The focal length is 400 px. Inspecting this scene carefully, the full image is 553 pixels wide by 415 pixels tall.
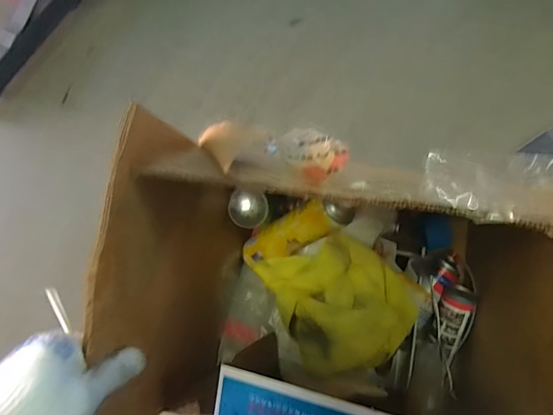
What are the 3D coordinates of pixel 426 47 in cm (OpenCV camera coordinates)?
(87.7, -93.4, 227.2)

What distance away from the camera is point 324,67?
221.0 cm

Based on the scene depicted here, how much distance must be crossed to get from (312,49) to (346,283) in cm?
194.4

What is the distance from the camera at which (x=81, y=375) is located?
337 mm

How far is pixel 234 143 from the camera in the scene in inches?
16.23

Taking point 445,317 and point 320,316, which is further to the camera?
point 445,317

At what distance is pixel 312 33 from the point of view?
228.7 cm

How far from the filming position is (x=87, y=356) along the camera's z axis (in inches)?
13.73

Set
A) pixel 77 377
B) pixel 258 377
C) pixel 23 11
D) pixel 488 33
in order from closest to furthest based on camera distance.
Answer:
pixel 77 377, pixel 258 377, pixel 23 11, pixel 488 33

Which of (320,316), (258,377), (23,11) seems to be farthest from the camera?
(23,11)

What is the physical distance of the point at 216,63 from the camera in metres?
2.186

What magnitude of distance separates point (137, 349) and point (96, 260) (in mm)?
102

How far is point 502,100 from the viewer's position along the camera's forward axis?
6.876 feet

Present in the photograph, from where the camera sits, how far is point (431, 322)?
2.269 feet

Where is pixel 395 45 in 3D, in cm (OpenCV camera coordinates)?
(70.2, -94.9, 229.2)

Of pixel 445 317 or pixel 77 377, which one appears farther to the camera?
pixel 445 317

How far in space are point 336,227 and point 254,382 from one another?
0.256m

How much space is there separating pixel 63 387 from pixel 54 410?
0.053 feet

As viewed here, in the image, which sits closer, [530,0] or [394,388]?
[394,388]

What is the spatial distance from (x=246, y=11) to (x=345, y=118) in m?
0.926

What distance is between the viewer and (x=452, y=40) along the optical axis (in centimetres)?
223.4

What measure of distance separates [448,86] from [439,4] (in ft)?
1.606

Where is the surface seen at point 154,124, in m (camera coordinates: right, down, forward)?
(-0.122, -0.084, 0.410)
